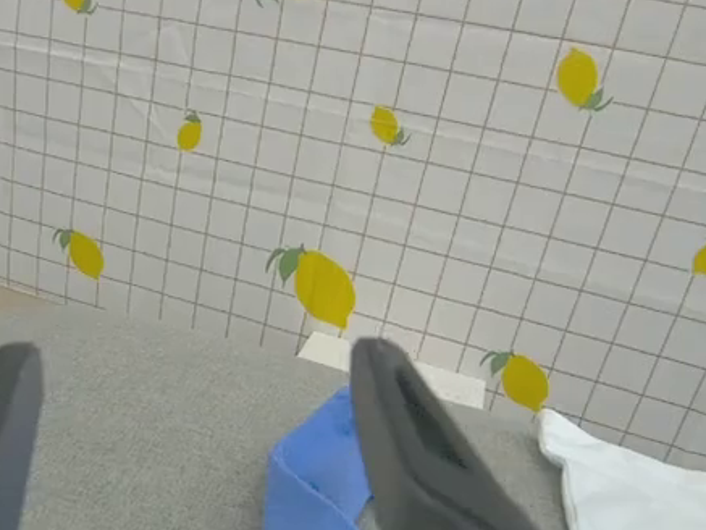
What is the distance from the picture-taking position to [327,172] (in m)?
0.989

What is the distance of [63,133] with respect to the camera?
103.5 cm

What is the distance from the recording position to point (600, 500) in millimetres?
422

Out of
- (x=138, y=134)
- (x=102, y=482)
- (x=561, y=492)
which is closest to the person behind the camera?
(x=102, y=482)

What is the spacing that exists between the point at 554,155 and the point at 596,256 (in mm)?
122

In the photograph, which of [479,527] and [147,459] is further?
[147,459]

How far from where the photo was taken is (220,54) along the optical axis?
964mm

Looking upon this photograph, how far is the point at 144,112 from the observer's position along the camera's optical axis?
3.291 ft

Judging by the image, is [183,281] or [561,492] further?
[183,281]

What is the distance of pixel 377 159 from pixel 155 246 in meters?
0.318

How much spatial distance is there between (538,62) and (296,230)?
0.326m

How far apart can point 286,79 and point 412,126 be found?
0.156 m

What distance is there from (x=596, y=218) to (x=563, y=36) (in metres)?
0.198

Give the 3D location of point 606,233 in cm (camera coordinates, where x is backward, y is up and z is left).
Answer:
(-95.5, 3.3, -26.7)

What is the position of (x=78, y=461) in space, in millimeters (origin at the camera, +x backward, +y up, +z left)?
(-357, -93, 128)

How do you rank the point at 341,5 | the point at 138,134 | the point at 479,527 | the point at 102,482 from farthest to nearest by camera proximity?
the point at 138,134
the point at 341,5
the point at 102,482
the point at 479,527

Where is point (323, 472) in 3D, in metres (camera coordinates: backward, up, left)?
(-0.353, -0.091, 0.013)

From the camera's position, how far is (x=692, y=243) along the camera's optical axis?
3.093ft

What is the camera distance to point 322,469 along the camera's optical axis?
13.94 inches

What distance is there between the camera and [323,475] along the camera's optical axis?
35.1 cm

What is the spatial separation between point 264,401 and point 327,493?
11.9 cm

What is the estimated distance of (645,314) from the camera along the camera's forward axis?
975 mm
